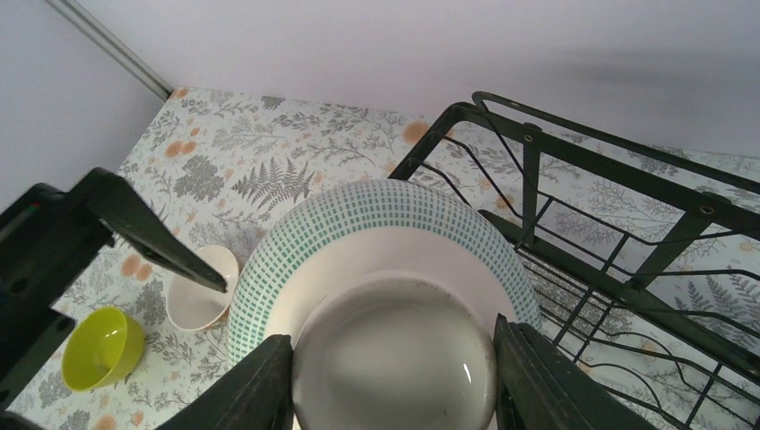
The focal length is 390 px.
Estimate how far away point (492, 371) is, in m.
0.087
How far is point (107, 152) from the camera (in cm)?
81.1
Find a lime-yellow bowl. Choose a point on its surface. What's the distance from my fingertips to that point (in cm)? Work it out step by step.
Where the fingertips would meet: pixel (389, 355), depth: about 9.5 cm
Lime-yellow bowl: pixel (107, 342), depth: about 57.1 cm
Ahead = object depth - fingertip depth = 57.1 - 9.5 = 47.6 cm
Right of the fingertips: about -41.4 cm
Down from the fingertips: about 15.3 cm
Total distance = sqrt(ahead^2 + right^2 + down^2) = sqrt(47.6^2 + (-41.4)^2 + 15.3^2) = 64.9 cm
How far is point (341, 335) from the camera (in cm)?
8.7
